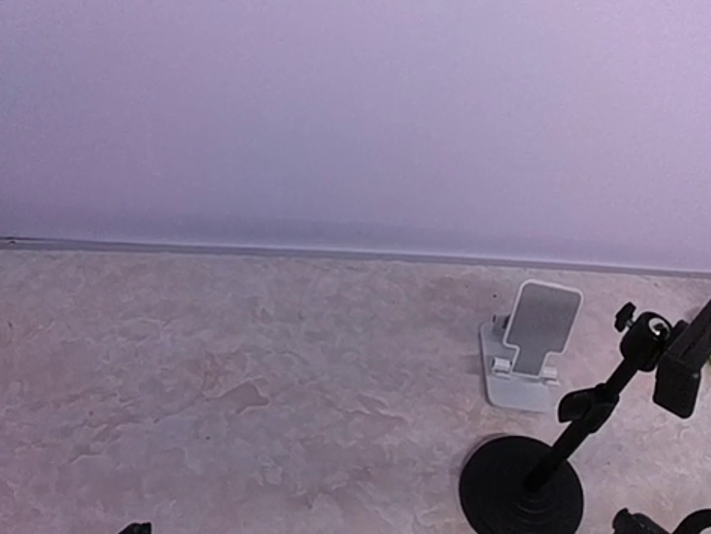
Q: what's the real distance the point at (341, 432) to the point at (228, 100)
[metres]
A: 0.336
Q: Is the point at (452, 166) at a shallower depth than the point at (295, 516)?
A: No
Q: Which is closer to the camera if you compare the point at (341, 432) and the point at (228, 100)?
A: point at (341, 432)
